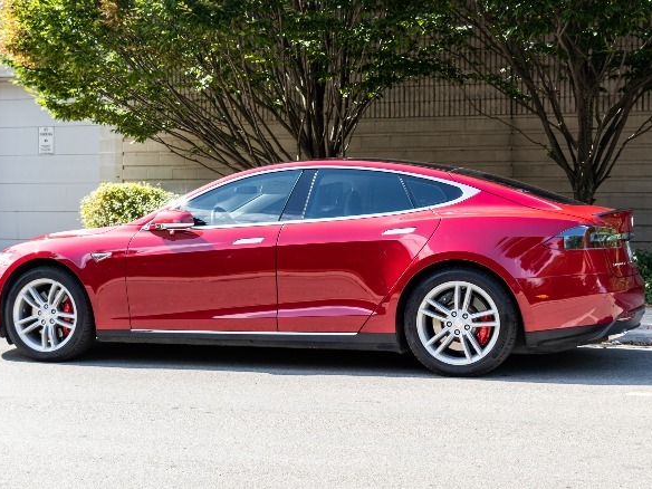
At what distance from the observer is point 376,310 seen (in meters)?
7.48

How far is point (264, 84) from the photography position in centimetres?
1454

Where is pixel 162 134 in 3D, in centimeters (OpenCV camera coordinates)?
(-267, -179, 1764)

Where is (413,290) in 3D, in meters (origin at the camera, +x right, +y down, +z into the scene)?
(0.60, 0.32, 7.44)

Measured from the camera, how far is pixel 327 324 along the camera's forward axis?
7598mm

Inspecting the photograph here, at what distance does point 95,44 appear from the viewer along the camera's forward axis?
42.5 feet

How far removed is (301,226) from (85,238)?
172 cm

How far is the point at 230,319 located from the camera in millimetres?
7821

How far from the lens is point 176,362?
332 inches

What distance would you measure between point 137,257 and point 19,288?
41.2 inches

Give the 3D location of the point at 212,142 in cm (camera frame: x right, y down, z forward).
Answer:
(-158, -143, 1512)

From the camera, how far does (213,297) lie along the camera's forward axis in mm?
7862

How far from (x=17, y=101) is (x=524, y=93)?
8570mm

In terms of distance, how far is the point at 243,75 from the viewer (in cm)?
1364

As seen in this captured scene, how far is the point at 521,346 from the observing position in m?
7.35

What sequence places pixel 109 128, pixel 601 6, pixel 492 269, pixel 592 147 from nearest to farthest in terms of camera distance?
1. pixel 492 269
2. pixel 601 6
3. pixel 592 147
4. pixel 109 128

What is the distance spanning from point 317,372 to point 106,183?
9.04 m

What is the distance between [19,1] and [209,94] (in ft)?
10.1

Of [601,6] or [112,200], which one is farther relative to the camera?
[112,200]

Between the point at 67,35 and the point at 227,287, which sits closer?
the point at 227,287

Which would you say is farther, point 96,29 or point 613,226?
point 96,29

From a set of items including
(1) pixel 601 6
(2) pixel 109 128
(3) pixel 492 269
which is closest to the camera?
(3) pixel 492 269

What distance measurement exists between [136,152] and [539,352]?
38.4 ft
